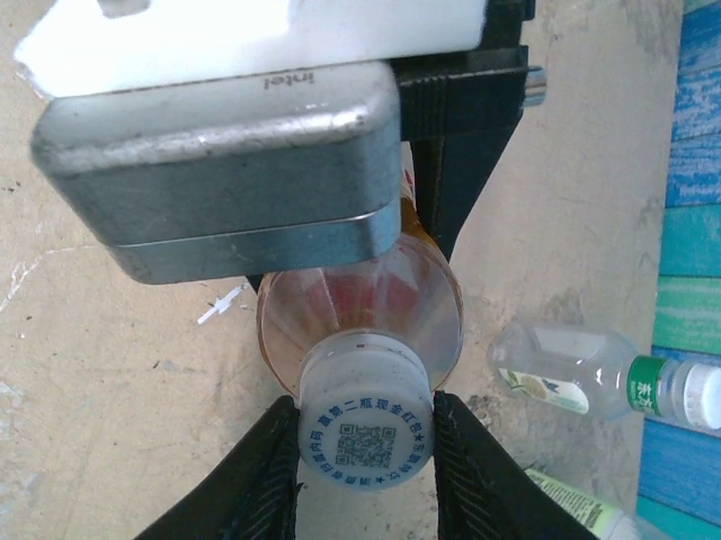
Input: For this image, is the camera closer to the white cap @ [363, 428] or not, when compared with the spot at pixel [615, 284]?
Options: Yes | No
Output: Yes
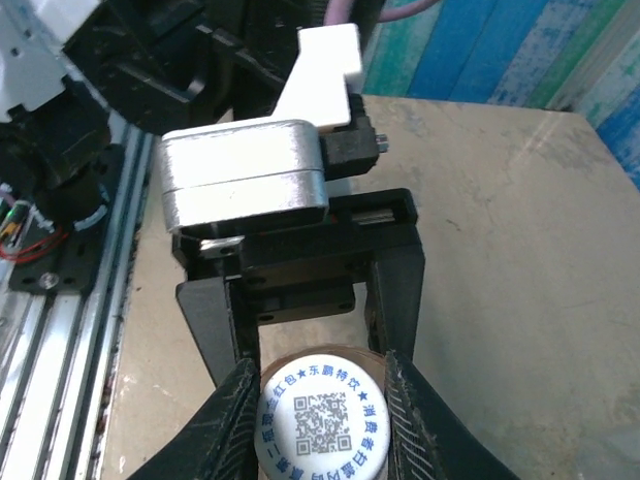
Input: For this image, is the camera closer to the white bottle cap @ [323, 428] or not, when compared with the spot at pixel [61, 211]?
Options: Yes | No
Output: Yes
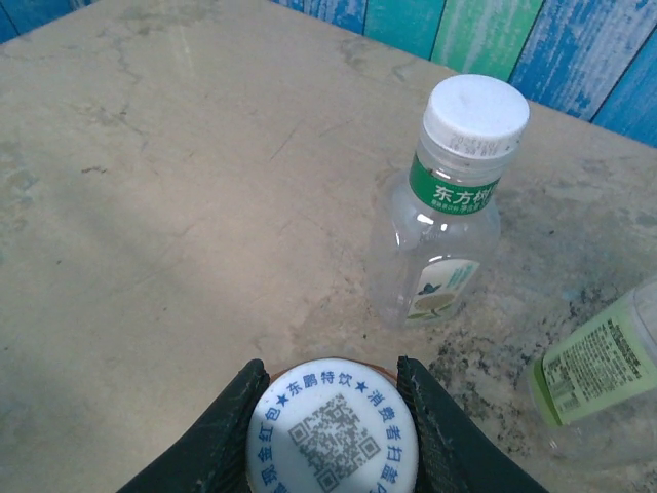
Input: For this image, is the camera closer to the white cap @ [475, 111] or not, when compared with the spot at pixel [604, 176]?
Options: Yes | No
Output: Yes
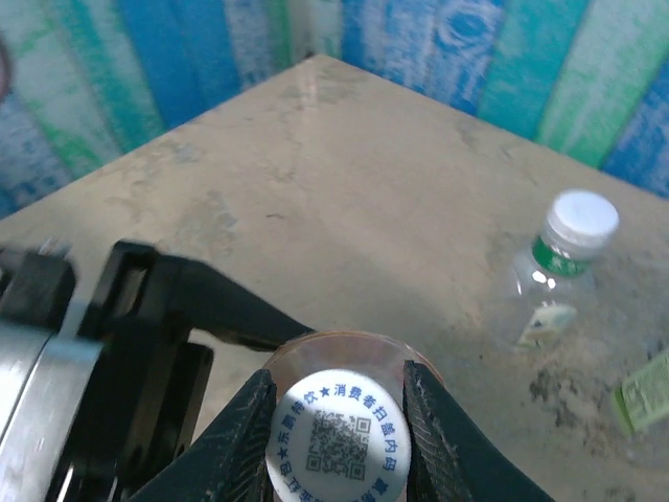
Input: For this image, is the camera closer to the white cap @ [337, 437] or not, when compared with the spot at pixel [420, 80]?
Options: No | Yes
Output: Yes
